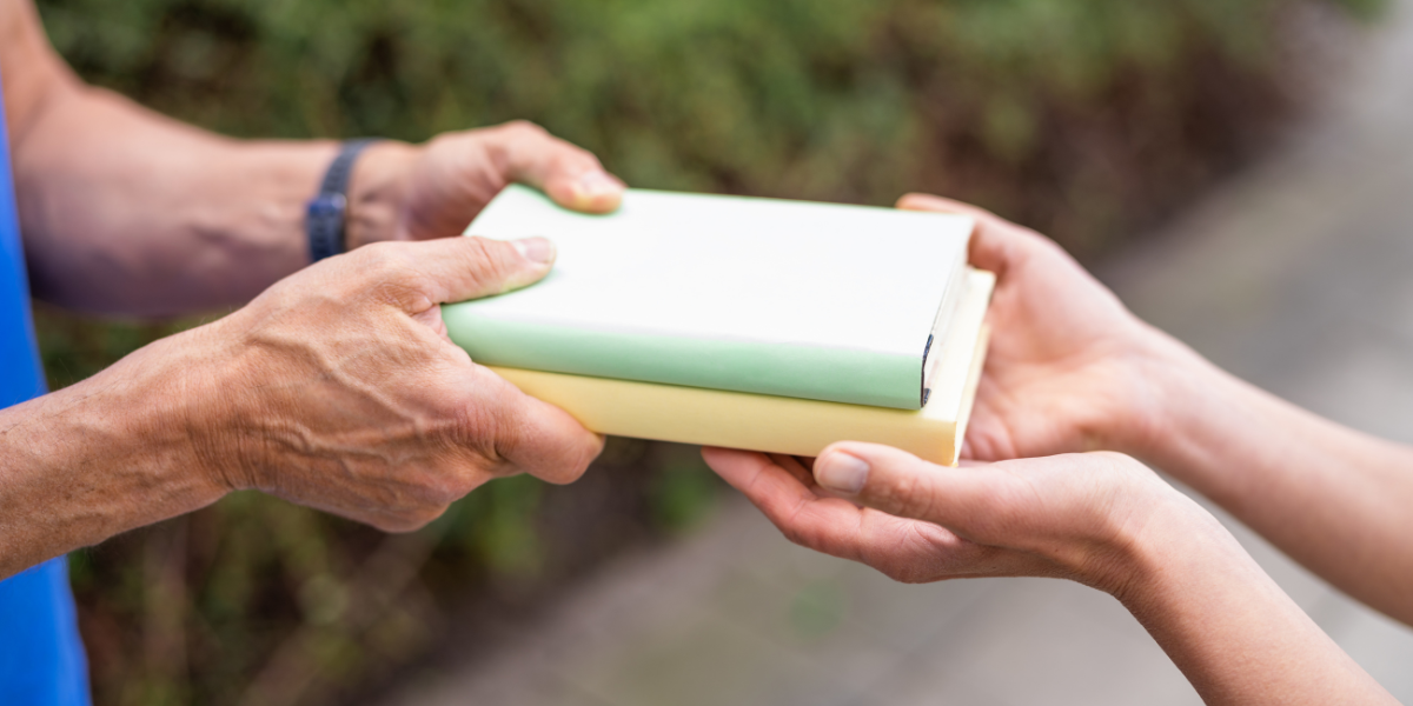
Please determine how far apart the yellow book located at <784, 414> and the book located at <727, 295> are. ~5cm
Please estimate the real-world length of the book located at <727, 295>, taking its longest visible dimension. ~20cm
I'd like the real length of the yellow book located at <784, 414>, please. ~19cm
